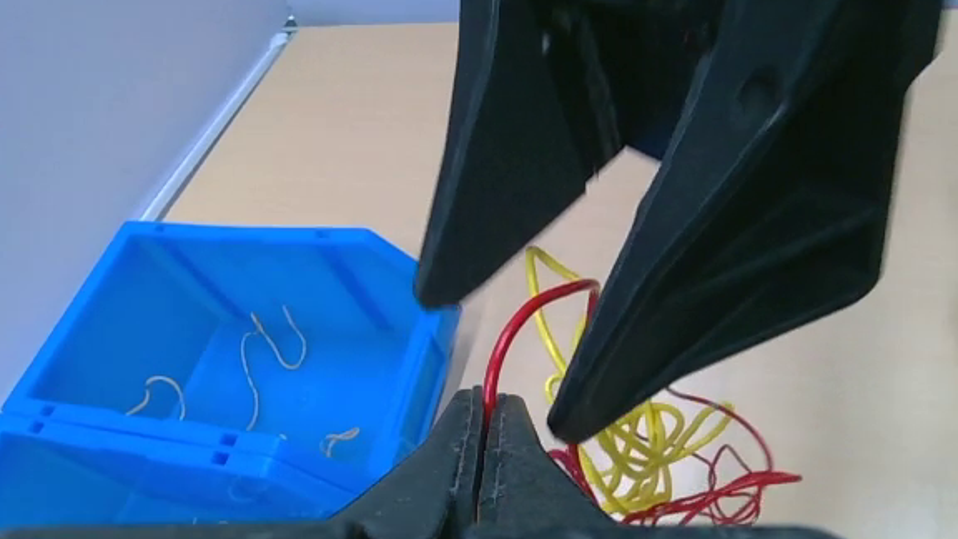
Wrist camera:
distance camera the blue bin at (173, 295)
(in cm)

49.1 cm.

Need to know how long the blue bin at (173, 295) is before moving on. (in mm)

250 mm.

